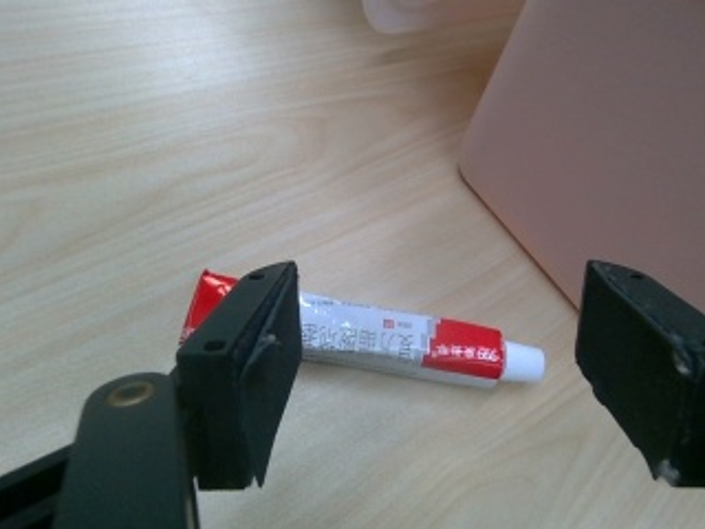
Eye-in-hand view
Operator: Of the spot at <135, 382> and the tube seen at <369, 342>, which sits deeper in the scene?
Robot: The tube seen at <369, 342>
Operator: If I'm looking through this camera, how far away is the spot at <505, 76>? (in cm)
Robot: 18.7 centimetres
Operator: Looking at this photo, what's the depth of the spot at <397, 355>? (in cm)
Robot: 16.7 centimetres
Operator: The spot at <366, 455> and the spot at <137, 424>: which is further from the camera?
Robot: The spot at <366, 455>
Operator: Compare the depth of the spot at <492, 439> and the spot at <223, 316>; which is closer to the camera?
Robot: The spot at <223, 316>
